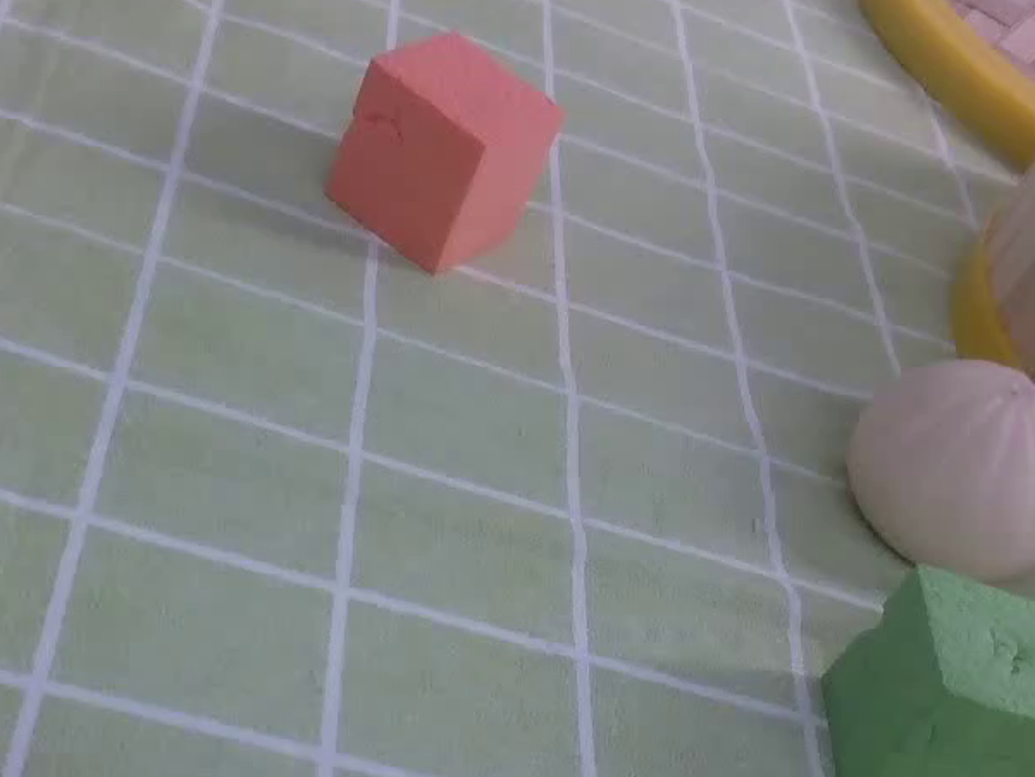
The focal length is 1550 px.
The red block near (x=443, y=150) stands 3cm high.
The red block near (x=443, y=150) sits 34cm from the camera.
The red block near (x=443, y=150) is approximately 5cm in width.
